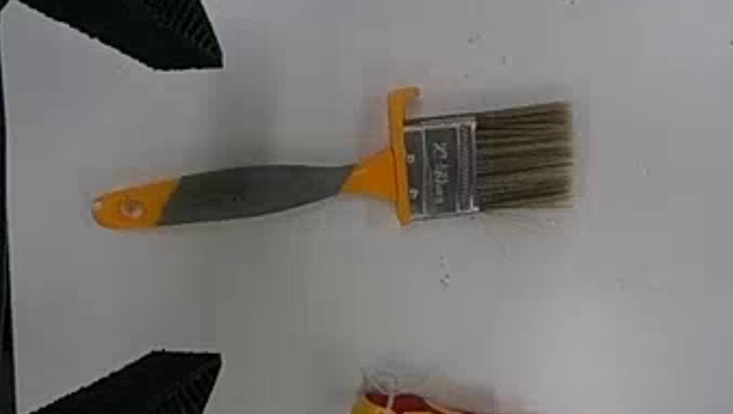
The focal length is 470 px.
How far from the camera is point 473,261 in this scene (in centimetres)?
25.4

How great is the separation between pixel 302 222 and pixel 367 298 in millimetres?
55

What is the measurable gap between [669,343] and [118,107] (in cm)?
33.6

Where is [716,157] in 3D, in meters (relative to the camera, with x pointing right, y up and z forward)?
(0.197, 0.028, 0.249)

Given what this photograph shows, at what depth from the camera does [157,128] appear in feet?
0.729

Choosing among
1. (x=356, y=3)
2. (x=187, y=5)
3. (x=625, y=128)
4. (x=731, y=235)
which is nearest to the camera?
(x=187, y=5)

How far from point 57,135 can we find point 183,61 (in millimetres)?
98

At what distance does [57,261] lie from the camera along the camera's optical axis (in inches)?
9.27

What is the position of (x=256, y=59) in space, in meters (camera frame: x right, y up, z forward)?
(-0.049, 0.067, 0.217)

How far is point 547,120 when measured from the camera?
22.0cm

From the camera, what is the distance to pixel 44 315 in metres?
0.242

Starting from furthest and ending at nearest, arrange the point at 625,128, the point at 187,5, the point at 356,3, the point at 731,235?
the point at 731,235, the point at 625,128, the point at 356,3, the point at 187,5

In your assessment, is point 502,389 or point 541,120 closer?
point 541,120

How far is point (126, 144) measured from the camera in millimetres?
223

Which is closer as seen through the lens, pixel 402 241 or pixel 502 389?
pixel 402 241

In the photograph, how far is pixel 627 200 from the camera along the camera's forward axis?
0.252m

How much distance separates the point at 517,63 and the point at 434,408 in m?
0.189

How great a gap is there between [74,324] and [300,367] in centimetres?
11.5

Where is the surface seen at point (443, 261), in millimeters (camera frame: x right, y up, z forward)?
(42, -29, 252)

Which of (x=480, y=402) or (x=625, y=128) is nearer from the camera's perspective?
(x=625, y=128)

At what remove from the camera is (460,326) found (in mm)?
265

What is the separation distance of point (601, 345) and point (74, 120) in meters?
0.307

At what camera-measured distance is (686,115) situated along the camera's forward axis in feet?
0.792
